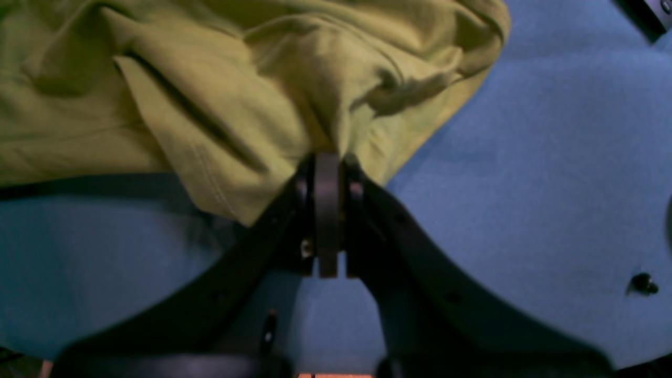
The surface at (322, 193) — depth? 9.2 centimeters
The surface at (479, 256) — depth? 15.1 centimeters
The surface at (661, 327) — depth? 13.9 centimeters
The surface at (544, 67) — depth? 15.3 centimeters
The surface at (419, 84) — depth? 12.7 centimeters
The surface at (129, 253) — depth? 17.2 centimeters
